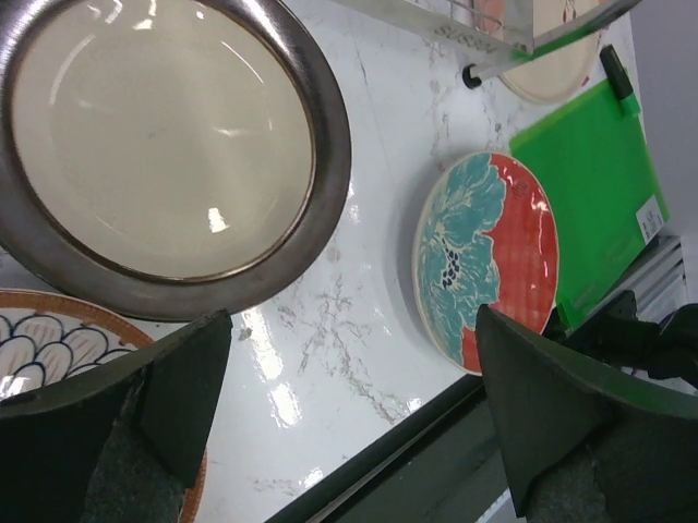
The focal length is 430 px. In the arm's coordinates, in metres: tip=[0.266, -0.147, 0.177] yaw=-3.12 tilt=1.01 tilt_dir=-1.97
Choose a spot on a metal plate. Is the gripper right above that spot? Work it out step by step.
Metal plate: at (33, 236)
Going straight down, the gripper lands at: (228, 294)
Gap right in the picture ≈ -0.101 m
Gap up in the picture ≈ 0.033 m
Picture right, in the arm's axes = (cos(yaw), sin(yaw)) = (cos(-3.12), sin(-3.12)) = (-1.000, -0.022)
Picture up, in the arm's axes = (-sin(yaw), cos(yaw)) = (0.022, -1.000)
Move = gap right * picture right + gap up * picture up = -0.101 * (-1.000, -0.022) + 0.033 * (0.022, -1.000) = (0.102, -0.031) m
Target = tip + move = (0.266, -0.147) + (0.102, -0.031) = (0.368, -0.178) m
Length of the move = sqrt(0.102^2 + (-0.031)^2) = 0.107 m
Lined up (within 0.02 m)? 0.107 >= 0.02, so no
